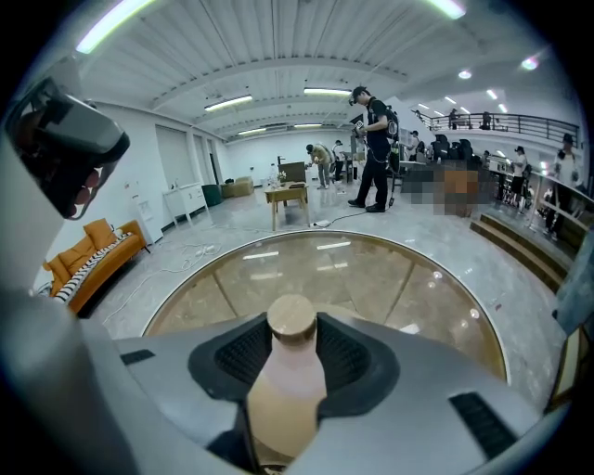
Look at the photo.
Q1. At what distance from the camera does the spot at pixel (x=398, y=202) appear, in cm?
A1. 215.8 cm

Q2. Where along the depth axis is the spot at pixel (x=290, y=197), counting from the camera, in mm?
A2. 1382 mm

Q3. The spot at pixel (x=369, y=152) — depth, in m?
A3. 1.499 m

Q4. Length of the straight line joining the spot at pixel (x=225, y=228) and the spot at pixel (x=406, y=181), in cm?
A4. 393.4 cm

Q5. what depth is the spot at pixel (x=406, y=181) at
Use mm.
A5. 2703 mm

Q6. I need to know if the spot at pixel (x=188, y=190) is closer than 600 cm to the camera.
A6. Yes

